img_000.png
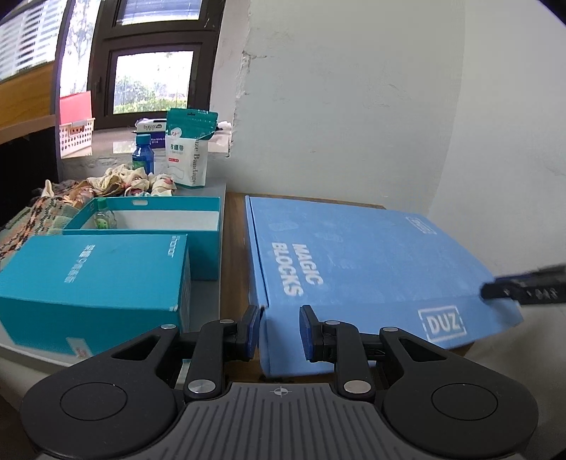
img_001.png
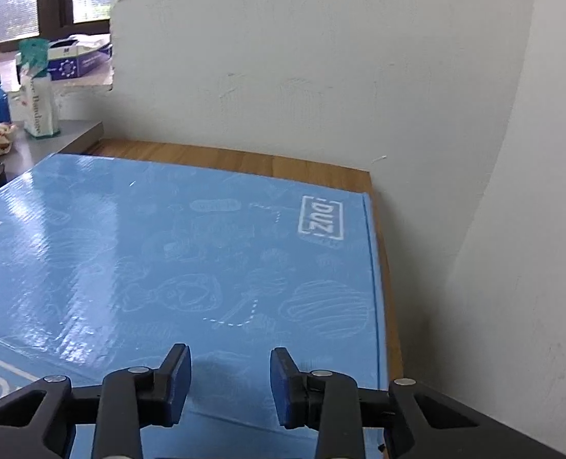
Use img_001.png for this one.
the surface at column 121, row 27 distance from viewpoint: 45.7 centimeters
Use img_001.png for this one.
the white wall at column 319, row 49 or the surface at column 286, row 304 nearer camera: the surface at column 286, row 304
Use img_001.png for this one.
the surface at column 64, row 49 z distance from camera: 53.1 centimeters
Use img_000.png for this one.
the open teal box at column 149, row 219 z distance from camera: 28.3 centimeters
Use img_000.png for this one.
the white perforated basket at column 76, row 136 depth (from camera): 49.9 centimeters
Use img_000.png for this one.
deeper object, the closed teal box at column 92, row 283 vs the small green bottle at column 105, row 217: the small green bottle
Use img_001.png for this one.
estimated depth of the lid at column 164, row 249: 24.5 centimeters
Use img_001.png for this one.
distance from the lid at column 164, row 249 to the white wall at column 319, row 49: 35.1 centimeters
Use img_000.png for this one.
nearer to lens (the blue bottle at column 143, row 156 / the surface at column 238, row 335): the surface at column 238, row 335
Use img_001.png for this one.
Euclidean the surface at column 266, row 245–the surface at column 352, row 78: 31.7 centimeters
